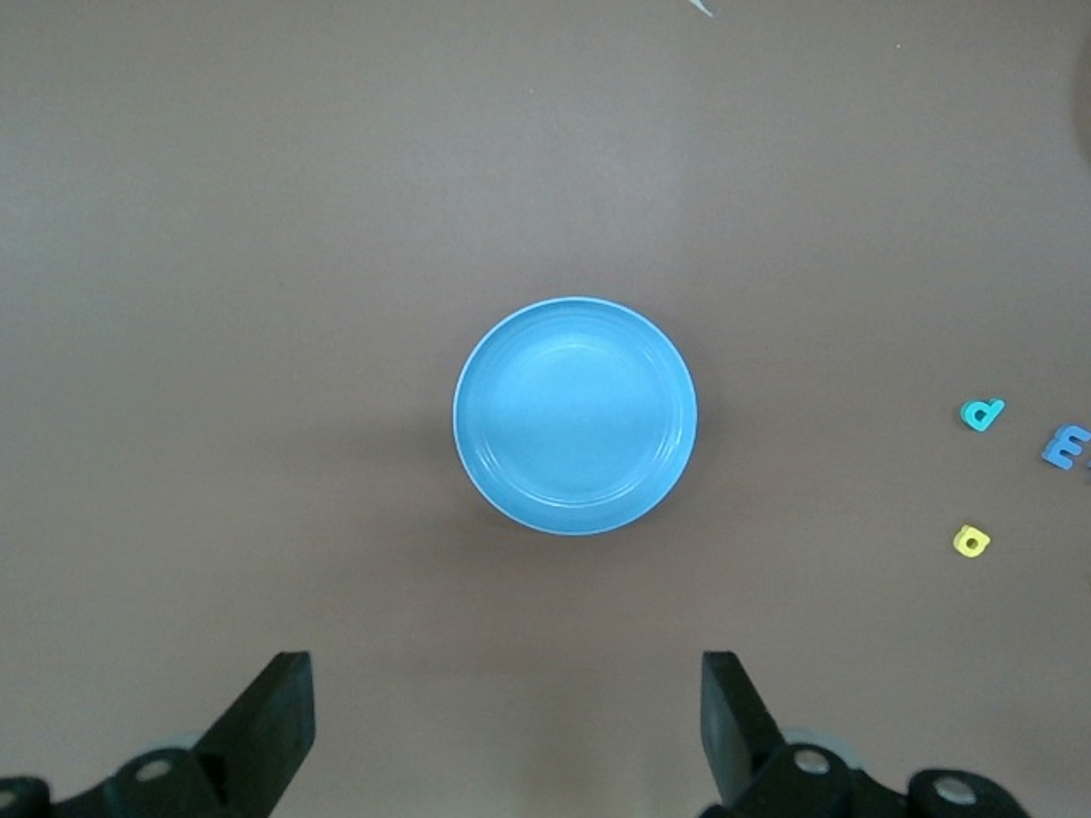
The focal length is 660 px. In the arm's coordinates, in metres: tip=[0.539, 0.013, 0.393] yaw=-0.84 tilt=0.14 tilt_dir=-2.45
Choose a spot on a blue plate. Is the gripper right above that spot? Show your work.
Blue plate: pixel (573, 396)
Where the gripper would land: (540, 384)
Error right in the picture ≈ 0.026 m
Error up in the picture ≈ -0.010 m
Picture right, in the arm's axes = (cos(yaw), sin(yaw)) = (cos(-0.84), sin(-0.84)) = (0.667, -0.745)
Picture up, in the arm's axes = (-sin(yaw), cos(yaw)) = (0.745, 0.667)
Move = error right * picture right + error up * picture up = 0.026 * (0.667, -0.745) + (-0.010) * (0.745, 0.667) = (0.010, -0.026) m
Target = tip + move = (0.539, 0.013) + (0.010, -0.026) = (0.549, -0.013) m
Distance to move = sqrt(0.010^2 + (-0.026)^2) = 0.028 m
Lined up (within 0.02 m)? 0.028 >= 0.02, so no
